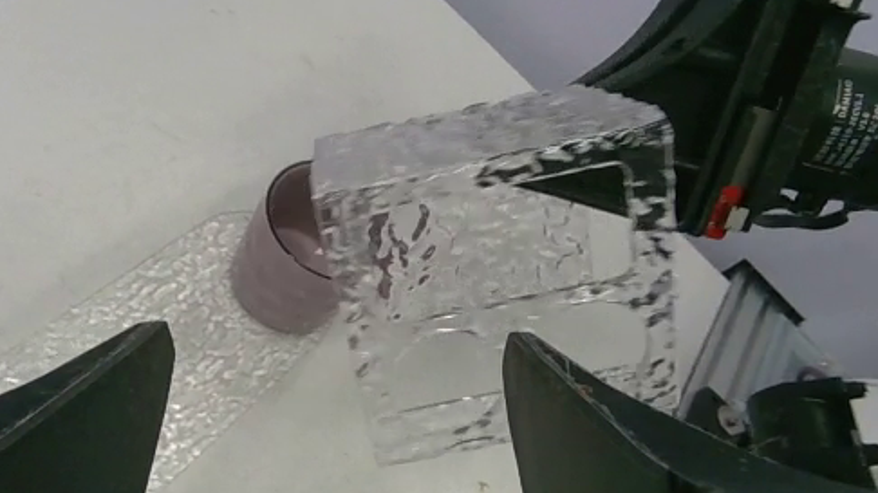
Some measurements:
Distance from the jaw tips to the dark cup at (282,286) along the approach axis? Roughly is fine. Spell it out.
Eighteen centimetres
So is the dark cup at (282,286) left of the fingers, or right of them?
Left
